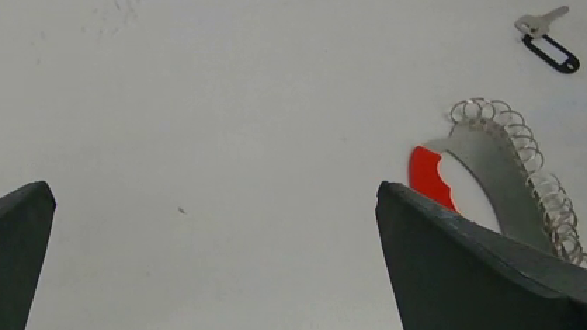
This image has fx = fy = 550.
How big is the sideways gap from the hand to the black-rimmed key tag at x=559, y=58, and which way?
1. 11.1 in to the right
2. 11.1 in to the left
1.
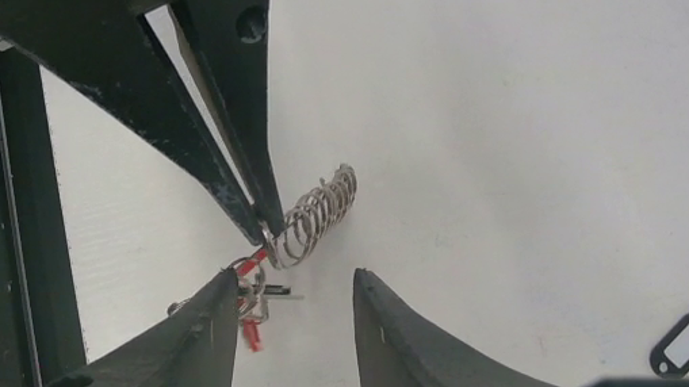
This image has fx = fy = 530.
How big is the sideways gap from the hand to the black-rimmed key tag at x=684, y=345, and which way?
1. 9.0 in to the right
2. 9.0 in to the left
1.
